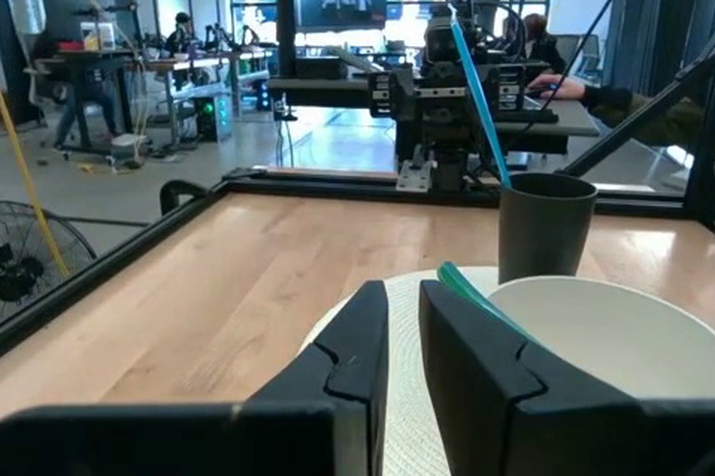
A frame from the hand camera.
Input: So is the cup at x=547, y=206 left of the fingers, or right of them?
Output: right
Input: How far does the TCP still need to travel forward to reach the level of the bowl at x=609, y=327? I need it in m.
Output: 0.20
Input: How much more forward travel do the fingers need to be level with the thin blue stick at x=463, y=49? I need it in m.
Output: 0.44
Input: How far ahead, along the approach direction, is the cup at x=547, y=206 from the gripper fingers? I need it in m.
Output: 0.26
Input: What lateral correction lines the TCP up with the bowl at x=609, y=327? I need it in m.
Output: right by 0.18
